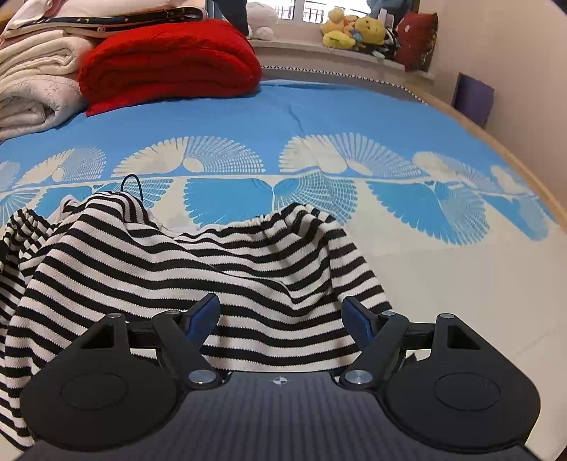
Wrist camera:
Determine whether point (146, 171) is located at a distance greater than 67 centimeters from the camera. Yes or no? No
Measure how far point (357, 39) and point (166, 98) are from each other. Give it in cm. 101.2 centimeters
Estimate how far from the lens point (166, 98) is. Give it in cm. 66.1 centimeters
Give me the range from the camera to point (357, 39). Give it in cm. 102.3 centimeters
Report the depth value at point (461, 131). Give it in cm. 78.3 centimeters
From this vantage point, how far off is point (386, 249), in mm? 339 millimeters
